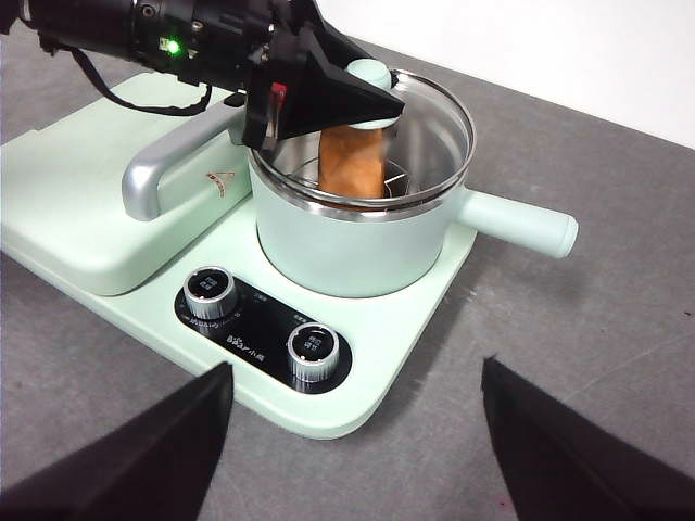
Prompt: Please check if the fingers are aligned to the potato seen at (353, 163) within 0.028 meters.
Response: Yes

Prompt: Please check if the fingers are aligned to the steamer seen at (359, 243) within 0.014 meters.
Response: No

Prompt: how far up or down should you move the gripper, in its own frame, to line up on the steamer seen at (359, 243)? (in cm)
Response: down 3.1

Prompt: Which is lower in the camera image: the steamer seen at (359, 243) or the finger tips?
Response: The finger tips

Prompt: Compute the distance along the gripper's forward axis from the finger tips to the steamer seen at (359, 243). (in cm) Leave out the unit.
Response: 19.0

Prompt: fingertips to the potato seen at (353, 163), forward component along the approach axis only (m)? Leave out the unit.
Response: 0.233

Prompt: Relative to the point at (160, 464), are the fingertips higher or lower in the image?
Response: Higher

